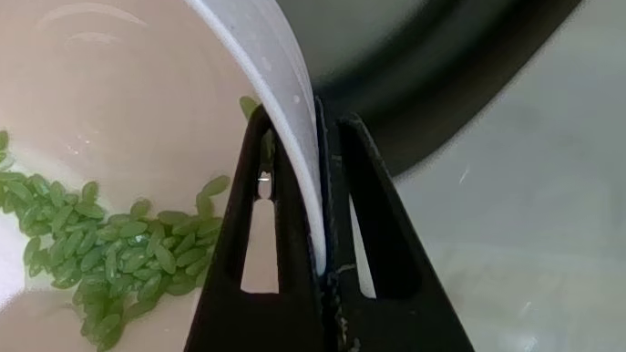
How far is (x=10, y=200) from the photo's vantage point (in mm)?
185

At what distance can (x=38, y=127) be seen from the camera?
0.596ft

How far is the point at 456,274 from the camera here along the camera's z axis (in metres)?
0.475

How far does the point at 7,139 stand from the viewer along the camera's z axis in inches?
7.19

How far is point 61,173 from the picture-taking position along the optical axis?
187 mm
